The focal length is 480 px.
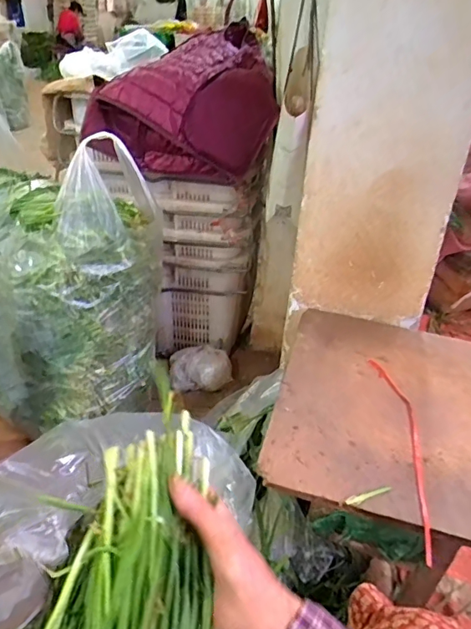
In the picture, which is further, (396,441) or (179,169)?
(179,169)

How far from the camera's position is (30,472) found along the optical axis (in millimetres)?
852

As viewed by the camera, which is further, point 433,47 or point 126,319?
point 126,319

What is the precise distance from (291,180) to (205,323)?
1.959 ft

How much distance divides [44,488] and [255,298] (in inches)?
34.65

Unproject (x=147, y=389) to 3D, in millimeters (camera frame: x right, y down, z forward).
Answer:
(-220, 187, 1202)

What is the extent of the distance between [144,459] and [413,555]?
1.835 feet

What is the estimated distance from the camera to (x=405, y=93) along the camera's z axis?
81.9cm

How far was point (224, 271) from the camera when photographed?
4.293ft

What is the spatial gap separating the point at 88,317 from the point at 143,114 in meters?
0.456

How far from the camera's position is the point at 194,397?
1401mm

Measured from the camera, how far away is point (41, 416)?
107.6cm

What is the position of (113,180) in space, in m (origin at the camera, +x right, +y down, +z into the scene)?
(-0.296, -0.326, 1.172)

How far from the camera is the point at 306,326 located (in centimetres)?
94.1

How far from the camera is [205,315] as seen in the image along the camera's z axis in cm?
142.7

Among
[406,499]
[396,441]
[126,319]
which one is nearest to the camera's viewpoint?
[406,499]

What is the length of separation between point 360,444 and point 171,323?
2.886ft

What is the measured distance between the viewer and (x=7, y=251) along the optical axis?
0.954 metres

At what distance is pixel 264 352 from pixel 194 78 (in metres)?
0.855

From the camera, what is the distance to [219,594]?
1.135ft

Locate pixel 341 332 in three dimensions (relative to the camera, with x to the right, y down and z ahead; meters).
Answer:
(0.206, 0.034, 0.935)

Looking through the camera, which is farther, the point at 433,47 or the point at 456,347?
the point at 456,347

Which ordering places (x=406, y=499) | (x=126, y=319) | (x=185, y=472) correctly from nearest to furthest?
(x=185, y=472)
(x=406, y=499)
(x=126, y=319)
